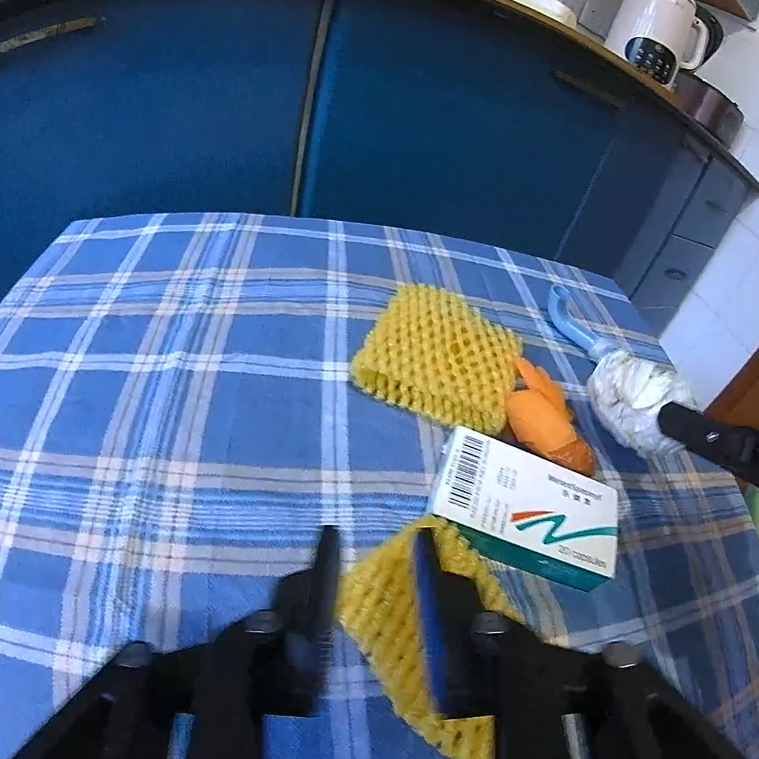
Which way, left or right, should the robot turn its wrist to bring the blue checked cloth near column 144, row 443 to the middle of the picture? Left.
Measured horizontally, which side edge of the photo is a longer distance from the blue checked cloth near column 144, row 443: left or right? Right.
